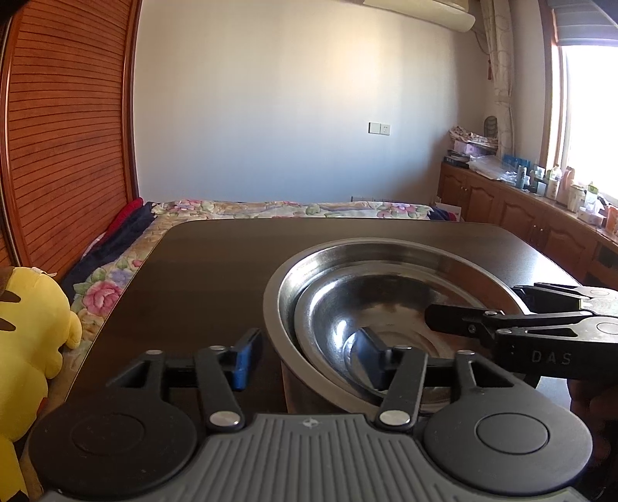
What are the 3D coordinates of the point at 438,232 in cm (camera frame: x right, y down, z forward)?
(22.8, -6.7, 48.2)

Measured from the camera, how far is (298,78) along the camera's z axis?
1737 mm

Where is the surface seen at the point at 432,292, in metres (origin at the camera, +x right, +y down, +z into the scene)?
(0.092, 0.018, 0.208)

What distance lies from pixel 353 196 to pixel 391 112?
2.457 feet

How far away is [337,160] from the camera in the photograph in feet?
6.77

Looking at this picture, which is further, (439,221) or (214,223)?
(439,221)

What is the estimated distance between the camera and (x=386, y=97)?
6.090 ft

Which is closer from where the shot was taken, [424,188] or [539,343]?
[539,343]

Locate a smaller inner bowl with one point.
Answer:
(340, 309)

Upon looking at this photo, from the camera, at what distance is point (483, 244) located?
1.475ft

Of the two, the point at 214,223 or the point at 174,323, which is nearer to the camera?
the point at 174,323

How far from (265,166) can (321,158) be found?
1.370 feet

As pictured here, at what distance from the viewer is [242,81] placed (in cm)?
169.1

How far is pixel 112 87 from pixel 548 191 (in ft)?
7.66

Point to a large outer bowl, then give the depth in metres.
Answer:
(386,249), 0.217 metres

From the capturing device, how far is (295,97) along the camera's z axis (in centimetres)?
180.4

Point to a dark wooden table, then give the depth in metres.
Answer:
(216,270), 0.331 metres

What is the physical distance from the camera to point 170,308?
0.862 ft

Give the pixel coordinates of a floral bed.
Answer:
(290, 208)

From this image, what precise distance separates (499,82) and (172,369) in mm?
2489

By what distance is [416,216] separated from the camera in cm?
138.4

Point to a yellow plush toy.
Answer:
(30, 328)
